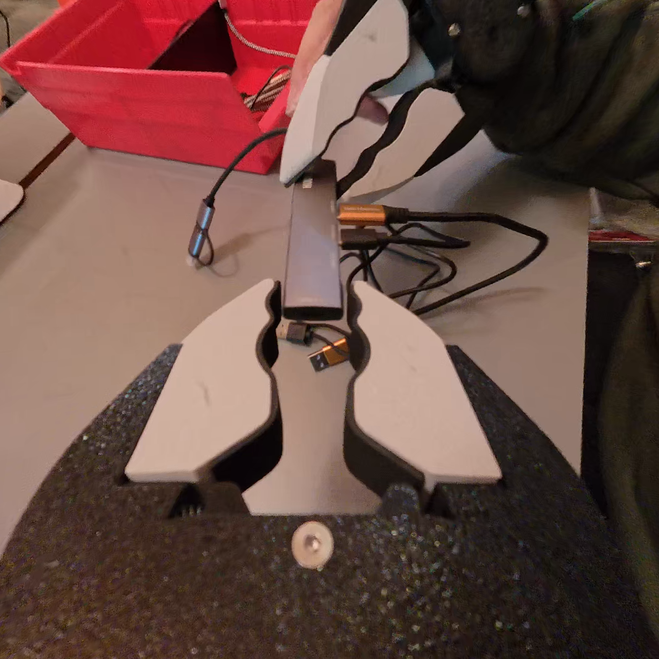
### Is point [41, 208] more than 170 mm from where the picture was taken? True or false?
true

### Which object, point [353, 504] or point [51, 344], has more distance to the camera?
point [51, 344]

### If I'm looking through this camera, how far away is point [502, 122] (mm)? Leave out the unit.
238

### In this image, is point [265, 626] over 100 mm away from the camera? True or false?
false

### What's the range from the camera to point [205, 437] (mm)? Leave out the unit.
68

### what depth is point [614, 270] at
Answer in mm. Leave out the unit.
286

